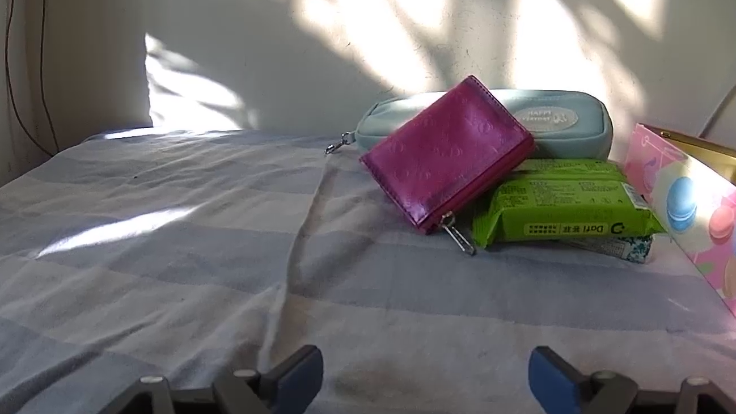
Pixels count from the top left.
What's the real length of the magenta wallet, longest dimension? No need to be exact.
10 cm
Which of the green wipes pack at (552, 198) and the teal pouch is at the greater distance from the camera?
The teal pouch
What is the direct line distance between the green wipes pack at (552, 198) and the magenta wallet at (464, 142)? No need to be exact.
7 cm
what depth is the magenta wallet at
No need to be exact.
27 cm
